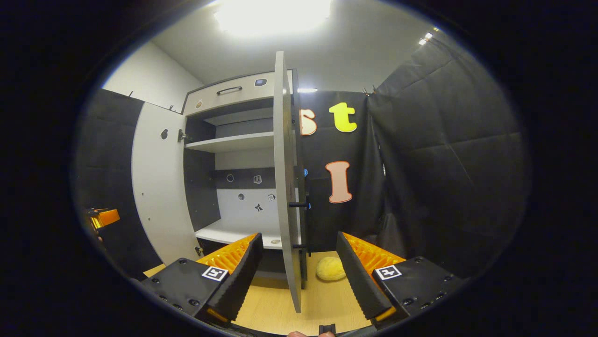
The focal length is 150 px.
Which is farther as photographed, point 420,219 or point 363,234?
point 363,234

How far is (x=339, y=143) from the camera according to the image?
40.19 inches

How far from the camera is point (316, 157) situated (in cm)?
99.8

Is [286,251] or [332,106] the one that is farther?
[332,106]

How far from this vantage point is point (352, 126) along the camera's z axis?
1.038 m

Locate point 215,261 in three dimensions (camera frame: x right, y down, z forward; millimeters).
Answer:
(-63, 76, 80)

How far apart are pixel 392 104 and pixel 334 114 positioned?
44.7cm

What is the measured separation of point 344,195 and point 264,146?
650 millimetres

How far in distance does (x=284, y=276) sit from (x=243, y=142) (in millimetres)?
830

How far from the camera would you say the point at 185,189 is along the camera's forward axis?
0.526m

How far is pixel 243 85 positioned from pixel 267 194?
1.986ft

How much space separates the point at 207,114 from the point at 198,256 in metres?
0.776

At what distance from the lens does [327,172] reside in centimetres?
99.7

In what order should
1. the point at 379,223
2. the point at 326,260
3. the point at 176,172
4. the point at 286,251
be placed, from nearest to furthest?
the point at 286,251 → the point at 176,172 → the point at 326,260 → the point at 379,223

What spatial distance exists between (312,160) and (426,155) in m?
0.699

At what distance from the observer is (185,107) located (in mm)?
499

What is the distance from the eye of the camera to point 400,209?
765 millimetres

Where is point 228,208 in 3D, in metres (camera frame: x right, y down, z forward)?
(-0.411, 0.238, 0.774)

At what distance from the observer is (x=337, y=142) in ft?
3.353

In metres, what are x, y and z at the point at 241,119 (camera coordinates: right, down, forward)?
(-0.322, -0.328, 0.741)

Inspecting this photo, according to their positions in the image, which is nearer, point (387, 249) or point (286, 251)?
point (286, 251)

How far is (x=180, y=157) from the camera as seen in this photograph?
0.493 metres

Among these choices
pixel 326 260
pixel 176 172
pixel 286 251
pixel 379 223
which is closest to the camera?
pixel 286 251
